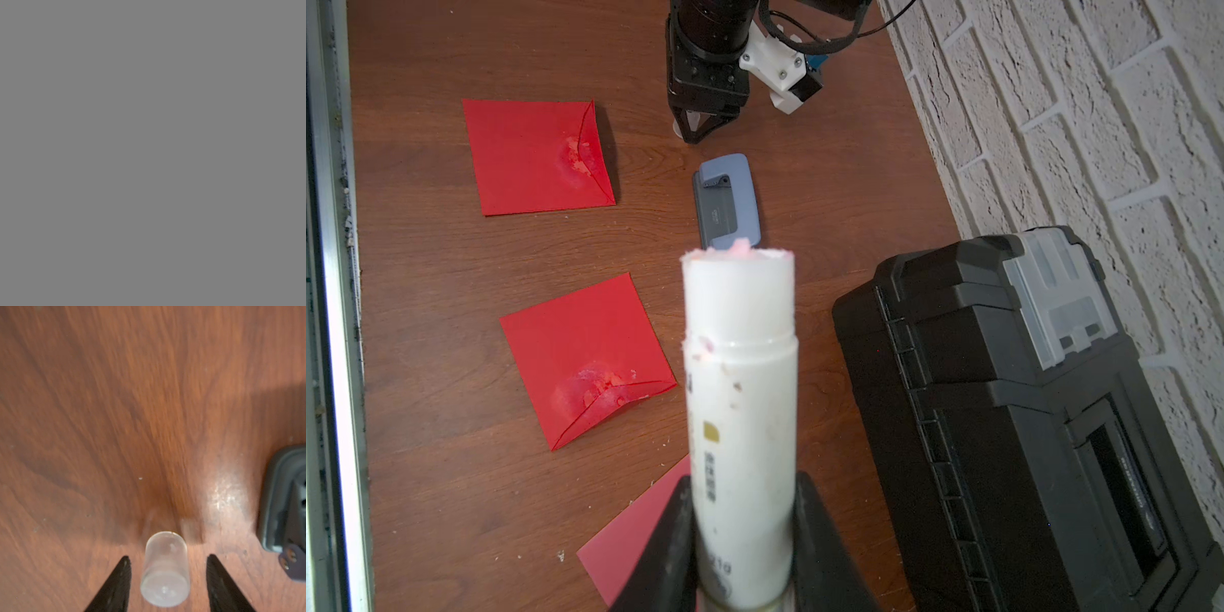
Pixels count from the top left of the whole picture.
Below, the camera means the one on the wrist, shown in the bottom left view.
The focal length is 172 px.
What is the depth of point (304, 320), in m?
0.072
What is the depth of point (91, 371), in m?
0.082
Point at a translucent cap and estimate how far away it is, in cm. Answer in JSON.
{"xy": [165, 570], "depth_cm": 8.4}
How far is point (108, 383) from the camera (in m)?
0.083
